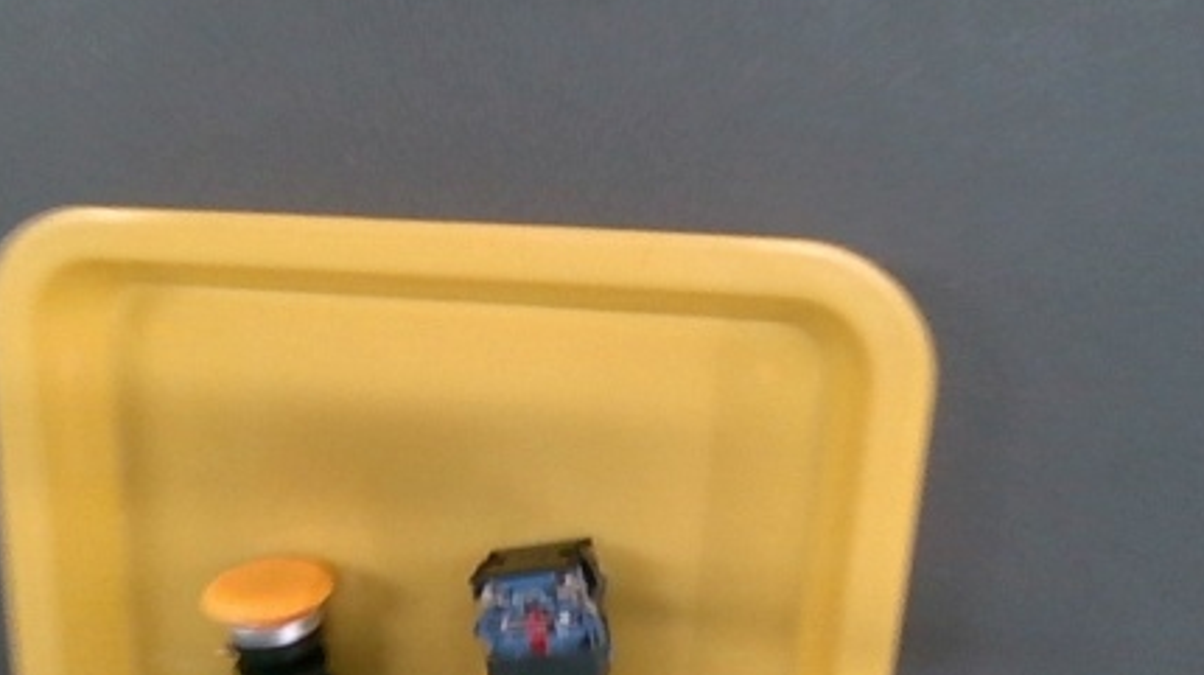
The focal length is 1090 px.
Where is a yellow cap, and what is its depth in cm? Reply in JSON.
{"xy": [259, 592], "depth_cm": 32.9}
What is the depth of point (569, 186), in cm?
30.5
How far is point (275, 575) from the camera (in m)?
0.337
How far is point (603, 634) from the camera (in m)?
0.315
